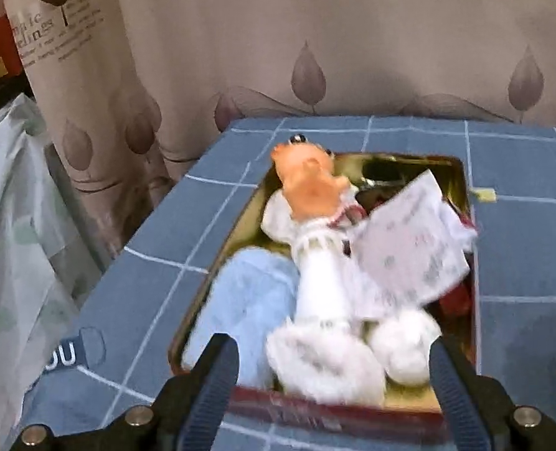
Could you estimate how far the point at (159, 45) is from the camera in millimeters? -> About 470mm
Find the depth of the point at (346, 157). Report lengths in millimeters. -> About 343mm
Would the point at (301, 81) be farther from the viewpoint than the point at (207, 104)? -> No
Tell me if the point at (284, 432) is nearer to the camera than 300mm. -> Yes
